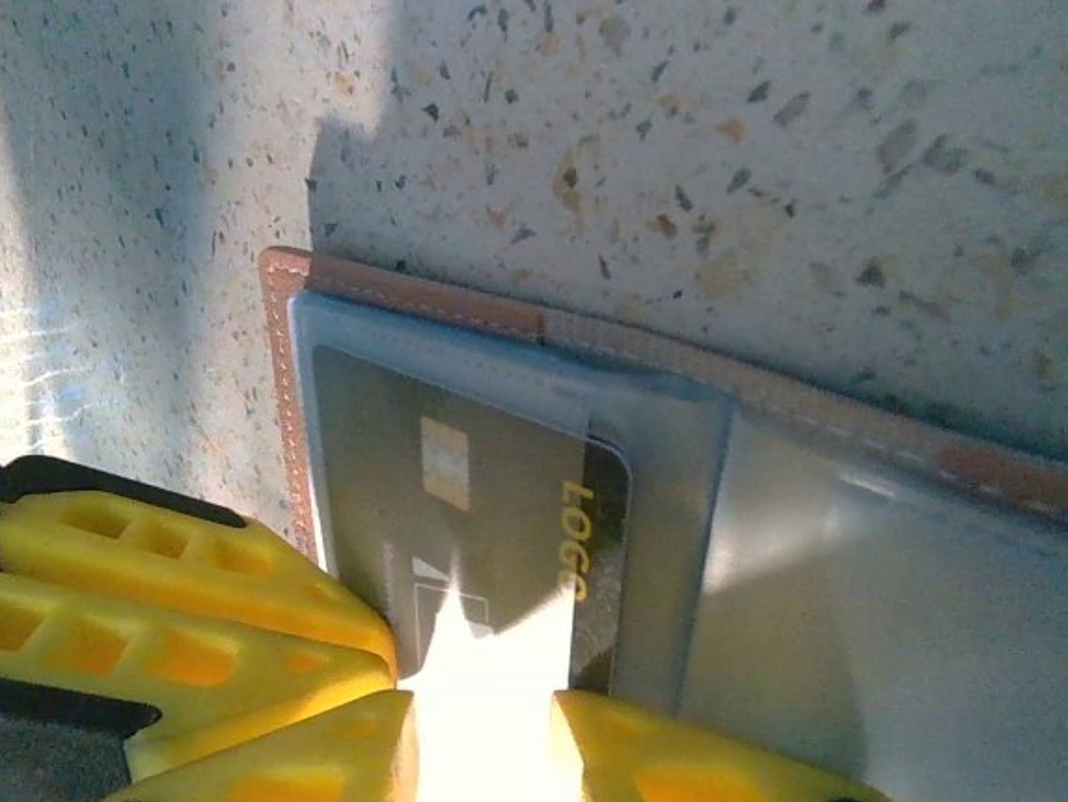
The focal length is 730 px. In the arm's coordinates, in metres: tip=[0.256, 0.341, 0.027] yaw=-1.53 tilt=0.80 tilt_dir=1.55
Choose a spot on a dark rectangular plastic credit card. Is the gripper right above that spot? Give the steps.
Dark rectangular plastic credit card: at (472, 495)
Where the gripper would land: (524, 697)
Offset right in the image ~ -0.008 m
Offset up in the image ~ 0.027 m
Image right, in the arm's axes = (cos(yaw), sin(yaw)) = (cos(-1.53), sin(-1.53)) = (0.041, -0.999)
Image up, in the arm's axes = (-sin(yaw), cos(yaw)) = (0.999, 0.041)
Move = offset right * image right + offset up * image up = -0.008 * (0.041, -0.999) + 0.027 * (0.999, 0.041) = (0.027, 0.009) m
New position = tip + move = (0.256, 0.341) + (0.027, 0.009) = (0.283, 0.350) m
Length of the move = sqrt(0.027**2 + 0.009**2) = 0.028 m
Lined up (within 0.02 m)? 0.028 >= 0.02, so no
